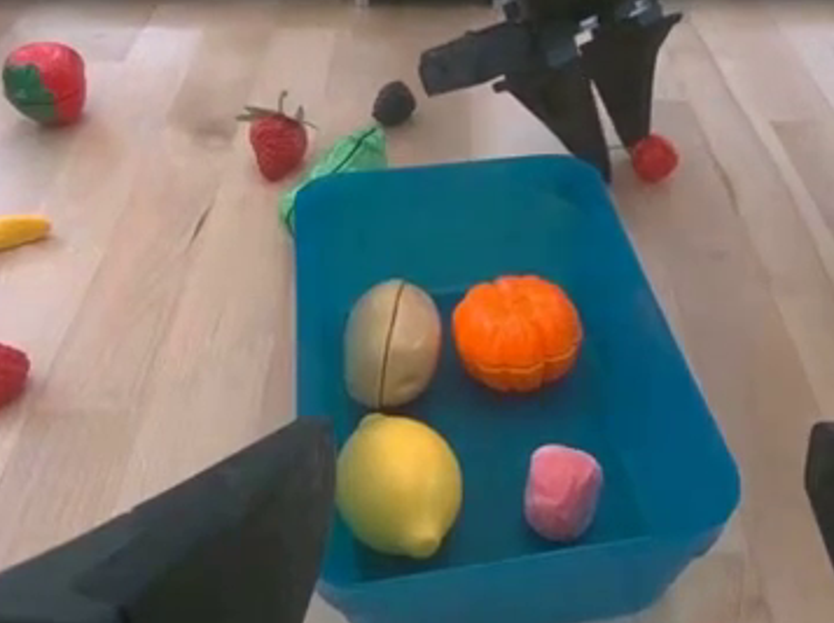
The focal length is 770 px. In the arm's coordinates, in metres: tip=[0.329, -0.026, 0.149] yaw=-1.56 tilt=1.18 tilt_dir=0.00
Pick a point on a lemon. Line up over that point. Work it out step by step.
Lemon: at (395, 463)
Spot straight below the gripper: below the image
Error right in the image ≈ -0.041 m
Error up in the image ≈ 0.090 m
Image right, in the arm's axes = (cos(yaw), sin(yaw)) = (cos(-1.56), sin(-1.56)) = (0.011, -1.000)
Image up, in the arm's axes = (-sin(yaw), cos(yaw)) = (1.000, 0.011)
Move = error right · image right + error up · image up = -0.041 · (0.011, -1.000) + 0.090 · (1.000, 0.011) = (0.090, 0.042) m
Target = tip + move = (0.329, -0.026) + (0.090, 0.042) = (0.419, 0.016) m
Distance to move = √(0.090² + 0.042²) = 0.099 m
Lined up before the move (within 0.02 m)? 0.099 ≥ 0.02, so no
